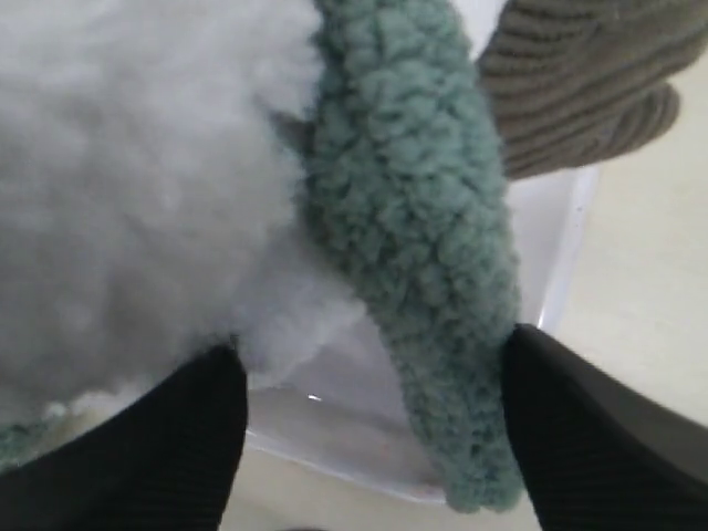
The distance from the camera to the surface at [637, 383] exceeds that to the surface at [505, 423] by 7 centimeters.
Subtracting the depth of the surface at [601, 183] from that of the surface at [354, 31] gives -11 centimeters.
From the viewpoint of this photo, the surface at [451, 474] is 13 centimeters away.
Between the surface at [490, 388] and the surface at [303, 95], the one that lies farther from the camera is the surface at [490, 388].
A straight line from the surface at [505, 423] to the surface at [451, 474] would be 2 centimeters long.
